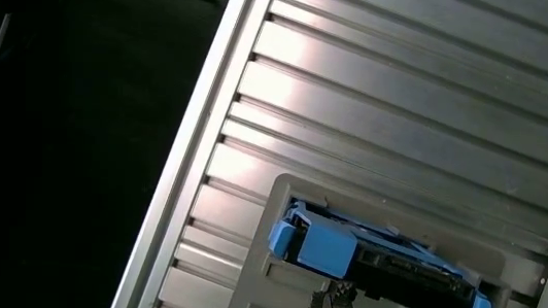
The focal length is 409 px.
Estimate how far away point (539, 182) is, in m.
0.364
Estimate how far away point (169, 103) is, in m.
1.154
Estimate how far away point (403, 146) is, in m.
0.364
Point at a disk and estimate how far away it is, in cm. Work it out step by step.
Pixel: (388, 263)
Endpoints: (275, 223), (490, 307)
Span in pixels = √((490 − 275)² + (307 − 223)²) = 231 px
True span ≈ 11.5 cm
Depth = focal length × true span ÷ span in pixels = 409 × 11.5 ÷ 231 = 20.4 cm
